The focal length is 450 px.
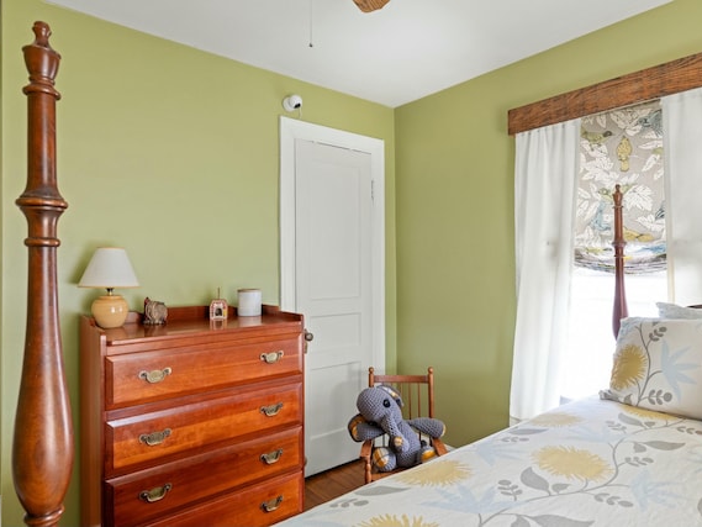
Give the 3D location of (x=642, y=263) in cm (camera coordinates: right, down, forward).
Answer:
(140, 0, 215)

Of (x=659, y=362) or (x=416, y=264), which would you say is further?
(x=416, y=264)

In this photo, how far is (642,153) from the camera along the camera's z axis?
2.14 m

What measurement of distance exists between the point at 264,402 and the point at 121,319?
719 millimetres

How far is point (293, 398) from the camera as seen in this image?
212cm

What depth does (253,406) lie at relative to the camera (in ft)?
6.51

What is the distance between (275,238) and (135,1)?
134cm

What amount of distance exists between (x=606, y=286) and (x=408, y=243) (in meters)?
1.35

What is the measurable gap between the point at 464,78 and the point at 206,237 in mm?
1846

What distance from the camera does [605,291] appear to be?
7.55 ft

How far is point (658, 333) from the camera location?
1.59 m

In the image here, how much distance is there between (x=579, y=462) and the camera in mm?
1163

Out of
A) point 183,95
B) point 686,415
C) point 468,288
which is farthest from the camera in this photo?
point 468,288

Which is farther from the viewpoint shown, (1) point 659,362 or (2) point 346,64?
(2) point 346,64

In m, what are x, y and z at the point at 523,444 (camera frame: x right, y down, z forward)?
(0.50, 0.52, 1.29)

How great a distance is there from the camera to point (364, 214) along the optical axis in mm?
3170

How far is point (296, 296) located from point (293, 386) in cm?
80

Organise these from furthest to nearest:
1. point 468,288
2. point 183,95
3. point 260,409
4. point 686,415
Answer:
point 468,288 > point 183,95 > point 260,409 > point 686,415

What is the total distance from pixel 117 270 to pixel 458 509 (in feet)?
5.50

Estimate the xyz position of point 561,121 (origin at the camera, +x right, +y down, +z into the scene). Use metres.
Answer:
(1.12, -0.75, 2.37)

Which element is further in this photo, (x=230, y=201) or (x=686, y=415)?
(x=230, y=201)

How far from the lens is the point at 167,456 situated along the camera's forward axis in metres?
1.76

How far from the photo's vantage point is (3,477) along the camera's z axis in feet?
6.41
